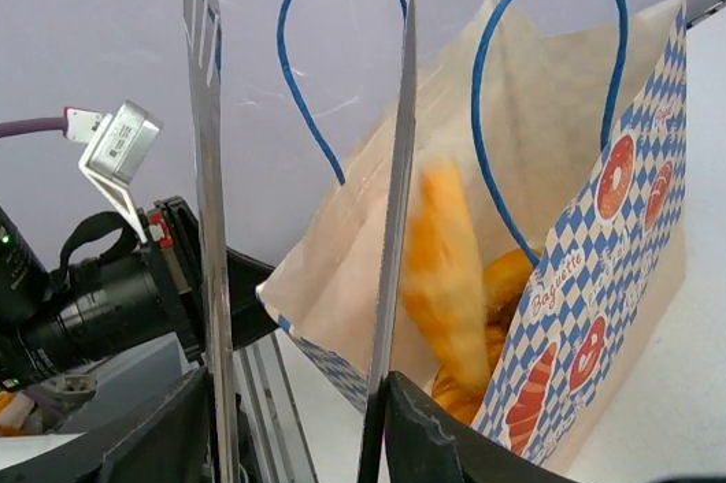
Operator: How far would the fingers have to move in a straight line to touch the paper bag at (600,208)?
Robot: 21.8 centimeters away.
